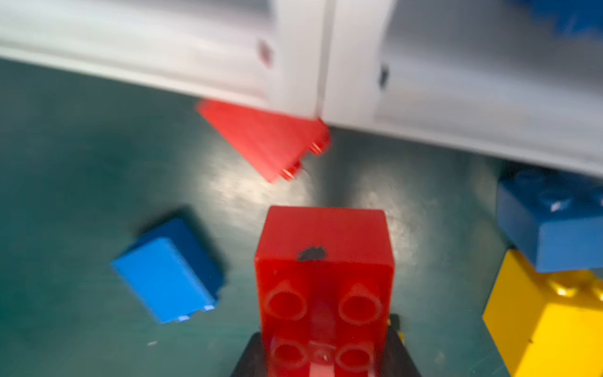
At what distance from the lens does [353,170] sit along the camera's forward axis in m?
0.141

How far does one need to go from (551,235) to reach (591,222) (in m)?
0.013

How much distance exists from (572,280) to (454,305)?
53 mm

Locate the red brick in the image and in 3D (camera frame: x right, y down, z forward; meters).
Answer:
(323,278), at (0.005, 0.019, 0.074)

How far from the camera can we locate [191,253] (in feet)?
0.505

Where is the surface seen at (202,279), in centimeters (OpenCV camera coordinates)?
(-4.6, 4.0, 15.5)

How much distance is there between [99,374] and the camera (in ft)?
0.692

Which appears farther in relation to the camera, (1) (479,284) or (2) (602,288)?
(1) (479,284)

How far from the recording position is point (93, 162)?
15.5cm

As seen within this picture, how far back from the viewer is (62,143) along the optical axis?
0.501ft

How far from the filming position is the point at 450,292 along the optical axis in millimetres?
159

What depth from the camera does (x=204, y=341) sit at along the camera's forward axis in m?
0.190

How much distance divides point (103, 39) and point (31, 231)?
5.22 inches

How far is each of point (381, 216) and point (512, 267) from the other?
96 mm

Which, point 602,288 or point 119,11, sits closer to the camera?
point 119,11

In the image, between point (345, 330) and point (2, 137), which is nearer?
point (345, 330)

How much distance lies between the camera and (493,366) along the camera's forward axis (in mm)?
173

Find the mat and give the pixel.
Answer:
[350, 178]

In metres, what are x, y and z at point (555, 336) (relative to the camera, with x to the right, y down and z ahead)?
(0.100, 0.054, 0.123)
